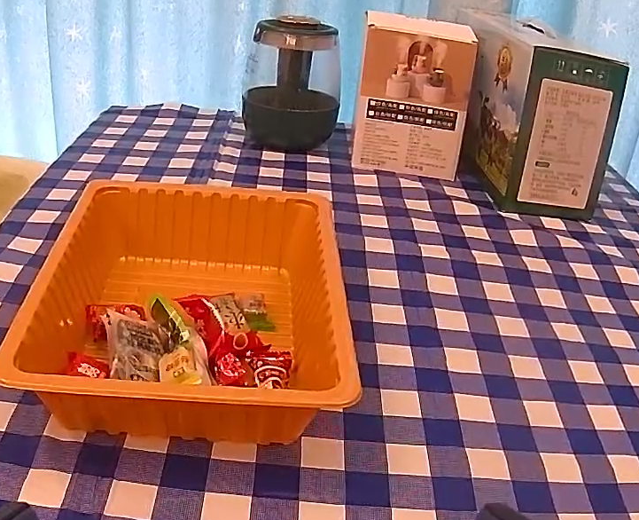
- Where along the depth axis is the orange tray at column 179, row 413, counting from the camera in centimeters?
- Around 38.2cm
- How much more distant from the viewpoint is the surface at column 289, row 172 than the snacks at column 179, row 342 in centimeters?
- Around 34.9cm
- How far away does the surface at column 428, row 440 sit from the point where this was shot in centimeters?
- Around 43.4cm
- Which is at a greater distance from the camera, the surface at column 68, row 51 or the surface at column 300, row 29?
- The surface at column 68, row 51
- In the actual world, the snacks at column 179, row 342 is how far from the orange tray at column 179, row 413 in centimeters?
- Around 7.0cm
- Tell me the distance from the viewpoint to the surface at column 66, row 121. In centimeters, please.
- Around 125.3cm
- What's the distance to the surface at column 609, row 143 from the camera position in centimeters?
- Around 73.2cm
- How far are the surface at column 428, row 440 and the surface at column 68, row 51 from each other in centimeters?
- Around 106.5cm
